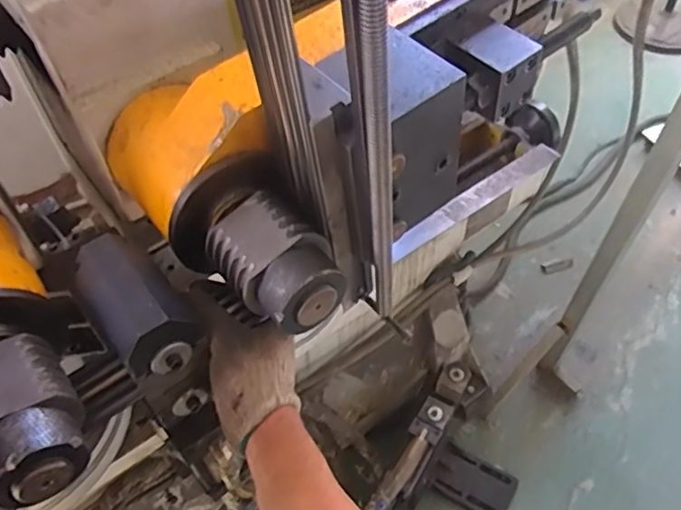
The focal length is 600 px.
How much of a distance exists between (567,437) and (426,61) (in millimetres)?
1377

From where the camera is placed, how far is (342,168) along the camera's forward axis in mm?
463

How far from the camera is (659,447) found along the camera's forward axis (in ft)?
5.078

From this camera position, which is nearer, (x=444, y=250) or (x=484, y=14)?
(x=484, y=14)

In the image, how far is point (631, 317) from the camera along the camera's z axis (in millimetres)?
1803

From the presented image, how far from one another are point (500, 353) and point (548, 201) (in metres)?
0.661

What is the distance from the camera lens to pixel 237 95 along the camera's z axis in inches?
20.29

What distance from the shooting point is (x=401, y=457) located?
4.297 feet

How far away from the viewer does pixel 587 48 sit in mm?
2580

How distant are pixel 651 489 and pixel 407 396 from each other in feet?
2.134

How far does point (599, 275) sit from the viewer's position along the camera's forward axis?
132.8 centimetres

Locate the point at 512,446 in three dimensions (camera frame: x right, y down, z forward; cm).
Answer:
(45.5, 50.7, 157.3)

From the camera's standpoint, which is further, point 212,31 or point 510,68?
point 212,31

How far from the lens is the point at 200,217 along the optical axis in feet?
1.678

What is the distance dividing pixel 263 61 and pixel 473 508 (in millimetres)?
1350

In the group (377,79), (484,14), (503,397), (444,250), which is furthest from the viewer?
(503,397)

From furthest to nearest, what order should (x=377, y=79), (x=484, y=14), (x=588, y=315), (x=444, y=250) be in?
1. (x=588, y=315)
2. (x=444, y=250)
3. (x=484, y=14)
4. (x=377, y=79)

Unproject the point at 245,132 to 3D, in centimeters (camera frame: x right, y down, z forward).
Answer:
(-8.0, -10.3, 51.1)

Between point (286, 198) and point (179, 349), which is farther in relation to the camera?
point (286, 198)

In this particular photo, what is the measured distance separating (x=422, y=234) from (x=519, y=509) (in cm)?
75.6

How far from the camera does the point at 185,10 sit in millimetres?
567

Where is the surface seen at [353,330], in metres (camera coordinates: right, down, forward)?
(0.028, 0.169, 1.344)

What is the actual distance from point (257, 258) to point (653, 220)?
1938mm
